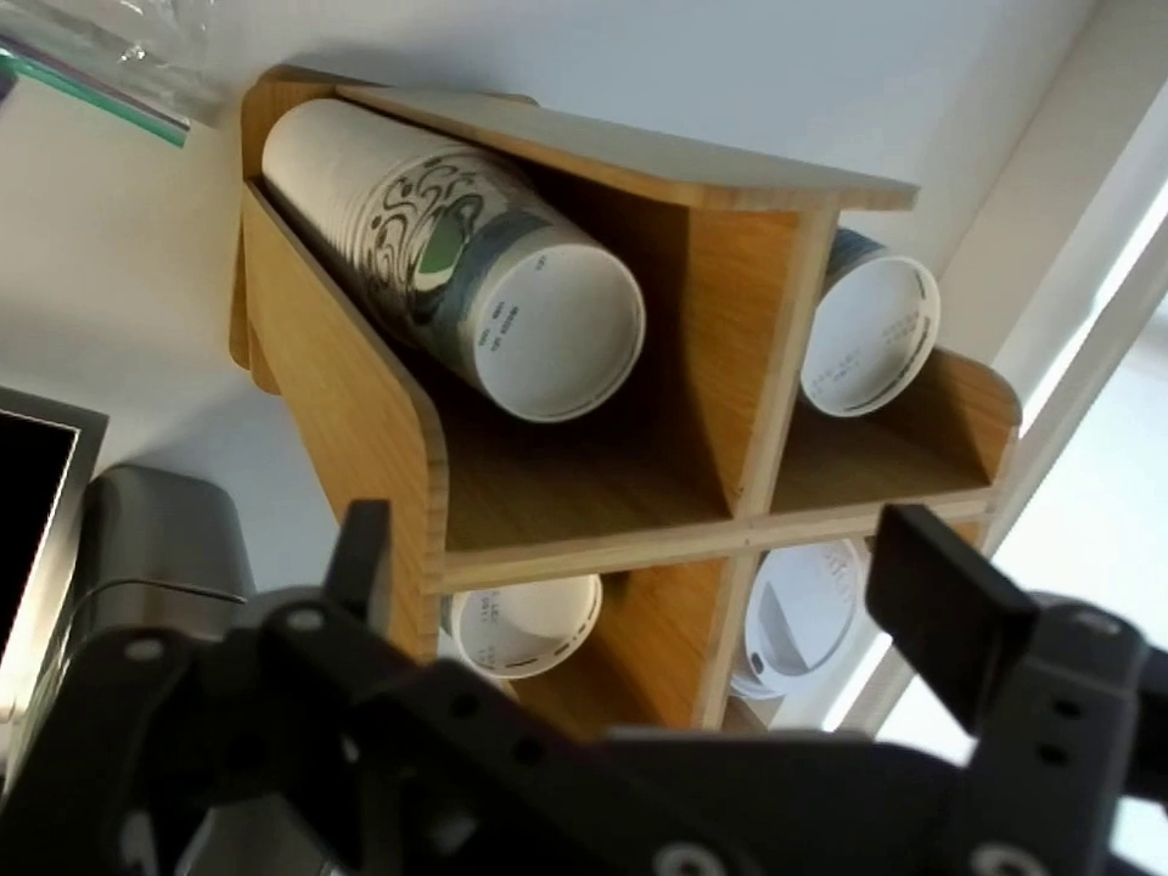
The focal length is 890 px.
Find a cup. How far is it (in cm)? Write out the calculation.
Pixel: (880, 308)
Endpoints: (853, 417), (893, 254)
Size in pixels = sqrt((893 - 853)^2 + (417 - 254)^2) = 168 px
True size: about 6.5 cm
Depth = focal length * true size / size in pixels = 890 * 6.5 / 168 = 34.4 cm
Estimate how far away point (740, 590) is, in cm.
30.8
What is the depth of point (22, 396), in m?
0.649
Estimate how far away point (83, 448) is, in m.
0.680
